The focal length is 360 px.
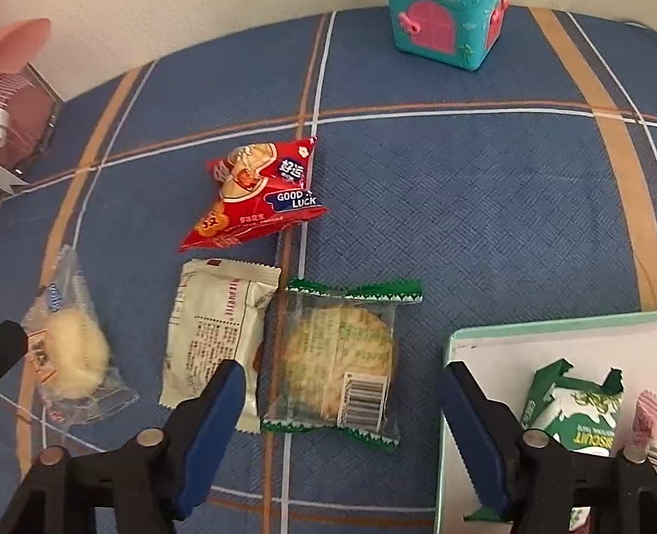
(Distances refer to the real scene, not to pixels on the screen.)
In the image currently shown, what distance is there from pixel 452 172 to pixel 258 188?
0.352 ft

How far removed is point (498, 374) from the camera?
15.1 cm

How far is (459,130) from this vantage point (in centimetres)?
20.1

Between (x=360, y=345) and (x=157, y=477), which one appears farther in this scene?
(x=360, y=345)

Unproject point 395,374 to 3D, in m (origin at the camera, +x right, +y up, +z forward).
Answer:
(0.029, -0.047, 0.152)

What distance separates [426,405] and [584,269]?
0.11 metres

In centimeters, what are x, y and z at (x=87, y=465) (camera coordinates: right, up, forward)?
(-5.9, -4.8, 6.4)

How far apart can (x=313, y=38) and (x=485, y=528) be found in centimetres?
36.1

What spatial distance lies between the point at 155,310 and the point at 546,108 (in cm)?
28.4

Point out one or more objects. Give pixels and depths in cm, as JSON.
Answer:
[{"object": "white packet", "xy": [214, 332], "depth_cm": 17.4}, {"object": "teal toy house box", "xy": [445, 1], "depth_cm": 17.5}, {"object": "red triangular packet", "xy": [262, 196], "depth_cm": 16.2}, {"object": "green-edged cracker packet", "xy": [339, 362], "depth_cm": 15.2}, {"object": "pastry", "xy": [73, 356], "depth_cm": 16.3}]

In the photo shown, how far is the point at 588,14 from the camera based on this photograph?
0.23m

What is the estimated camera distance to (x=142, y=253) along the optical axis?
8.77 inches

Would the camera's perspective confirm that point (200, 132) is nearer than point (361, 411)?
No

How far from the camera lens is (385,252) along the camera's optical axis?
184 mm

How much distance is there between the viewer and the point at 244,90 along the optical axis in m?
0.26

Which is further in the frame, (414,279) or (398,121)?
(398,121)

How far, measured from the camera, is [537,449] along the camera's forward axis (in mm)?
66

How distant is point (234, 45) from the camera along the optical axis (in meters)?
0.29
